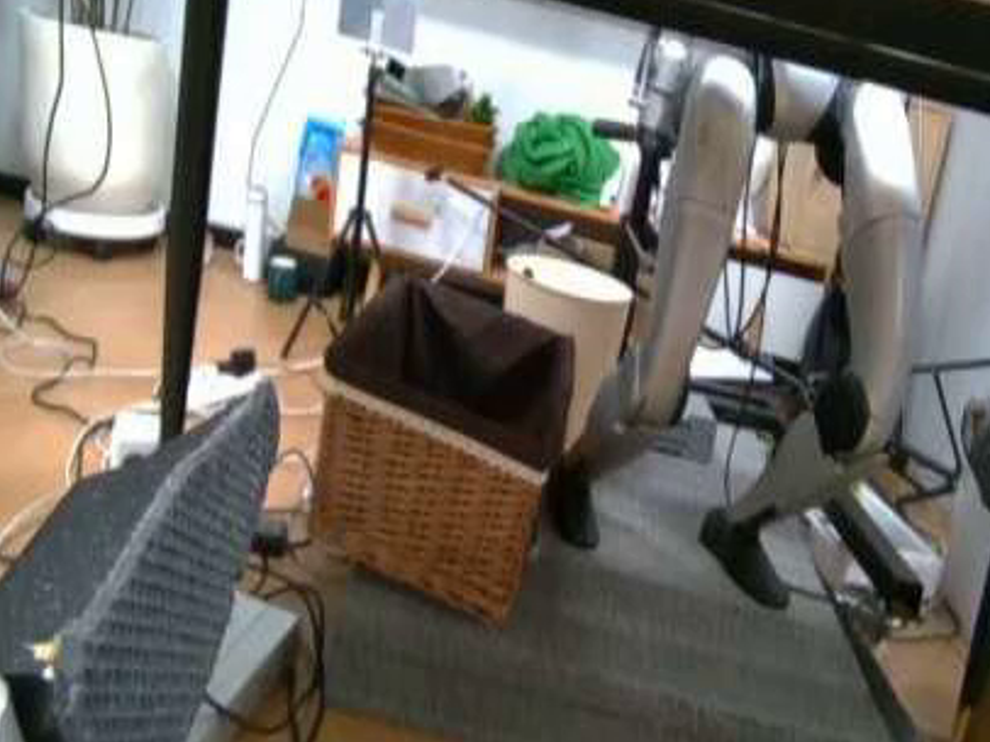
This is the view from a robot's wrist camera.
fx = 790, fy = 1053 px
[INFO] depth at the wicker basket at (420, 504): 41.5 inches
